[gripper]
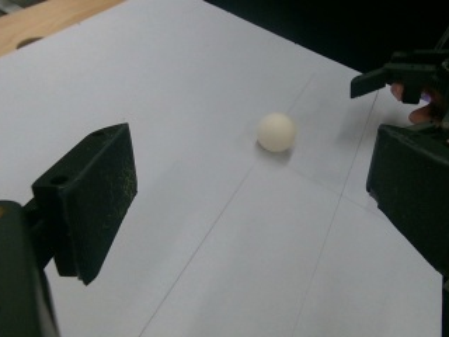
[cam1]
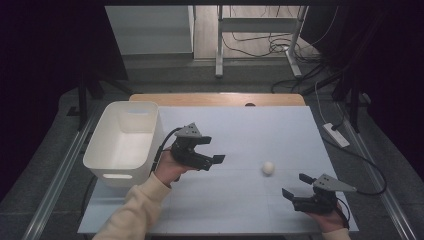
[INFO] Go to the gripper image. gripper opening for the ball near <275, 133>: 40 millimetres
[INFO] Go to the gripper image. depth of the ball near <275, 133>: 301 millimetres
